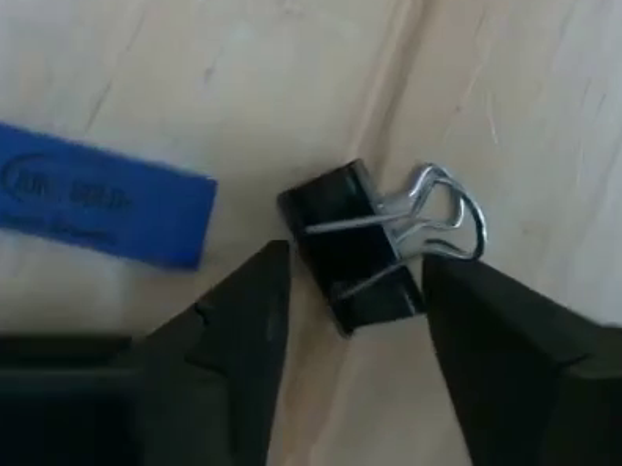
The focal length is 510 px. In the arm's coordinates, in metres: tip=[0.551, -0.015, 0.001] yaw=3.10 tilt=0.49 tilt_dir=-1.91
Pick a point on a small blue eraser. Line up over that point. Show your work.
Small blue eraser: pixel (29, 182)
Spot straight below the gripper: (368, 268)
Offset right in the image ≈ -0.068 m
Offset up in the image ≈ 0.016 m
Image right, in the arm's axes = (cos(yaw), sin(yaw)) = (cos(3.10), sin(3.10)) = (-0.999, 0.042)
Image up, in the arm's axes = (-sin(yaw), cos(yaw)) = (-0.042, -0.999)
Move = offset right × image right + offset up × image up = -0.068 × (-0.999, 0.042) + 0.016 × (-0.042, -0.999) = (0.067, -0.019) m
New position = tip + move = (0.551, -0.015) + (0.067, -0.019) = (0.618, -0.034) m
Distance to move = √(0.067² + (-0.019)²) = 0.070 m
Lined up before moving (within 0.02 m)? 0.070 ≥ 0.02, so no
